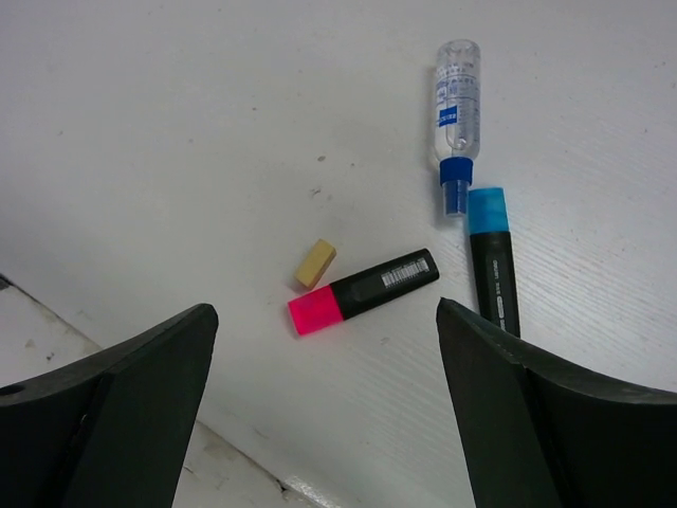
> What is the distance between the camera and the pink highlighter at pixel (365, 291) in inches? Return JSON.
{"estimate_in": 11.1}
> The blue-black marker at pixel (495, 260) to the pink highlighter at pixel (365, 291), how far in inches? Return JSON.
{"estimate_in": 3.5}
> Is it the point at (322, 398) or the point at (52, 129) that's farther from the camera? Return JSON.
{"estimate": "point at (52, 129)"}
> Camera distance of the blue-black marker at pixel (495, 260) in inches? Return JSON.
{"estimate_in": 11.0}
